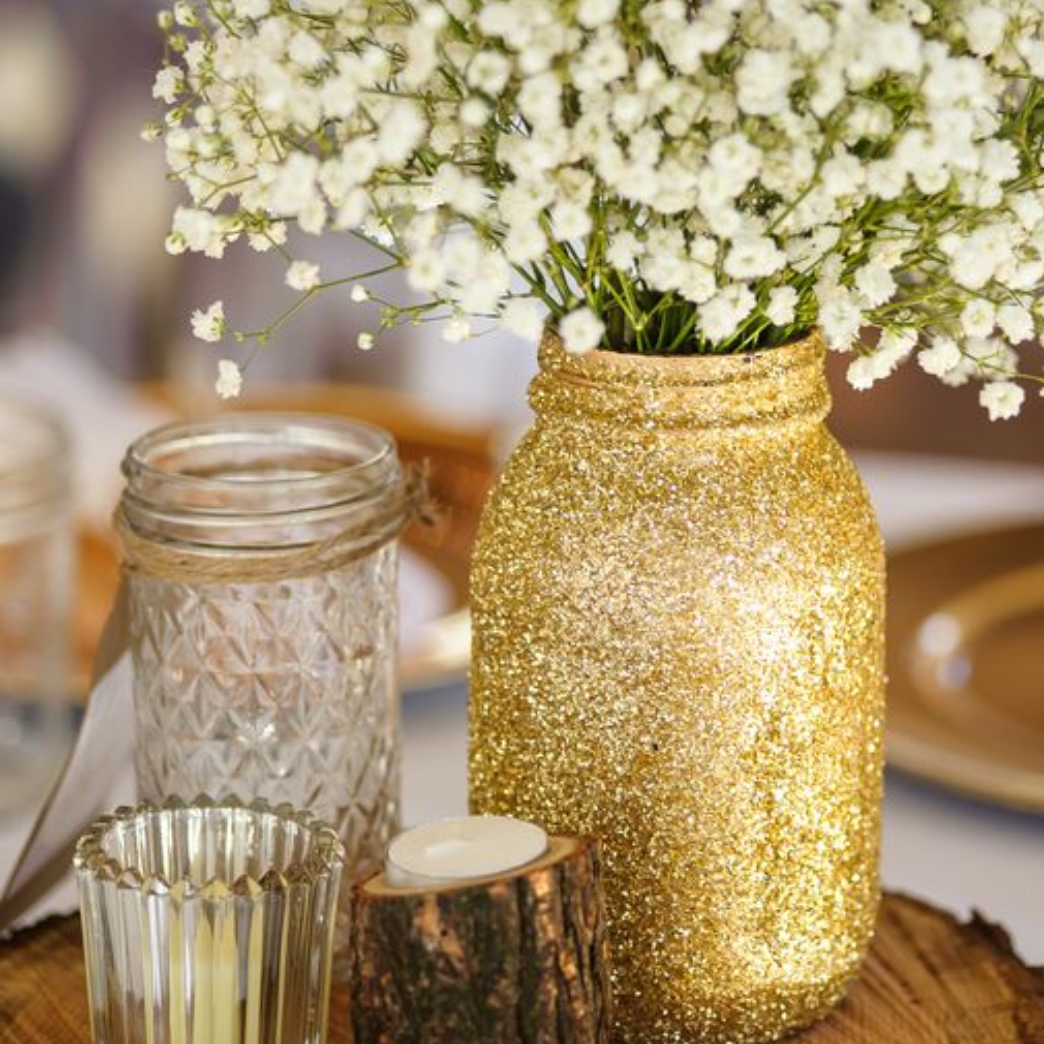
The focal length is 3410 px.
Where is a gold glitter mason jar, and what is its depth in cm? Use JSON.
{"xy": [693, 679], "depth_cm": 77.9}
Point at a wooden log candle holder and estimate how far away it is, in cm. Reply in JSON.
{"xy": [482, 1028], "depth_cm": 74.1}
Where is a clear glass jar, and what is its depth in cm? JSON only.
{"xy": [267, 617], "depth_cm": 83.0}
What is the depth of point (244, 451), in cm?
88.1
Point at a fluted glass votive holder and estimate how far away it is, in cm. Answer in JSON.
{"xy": [207, 956], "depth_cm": 76.5}
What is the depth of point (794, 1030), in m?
0.821
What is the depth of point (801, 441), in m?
0.801
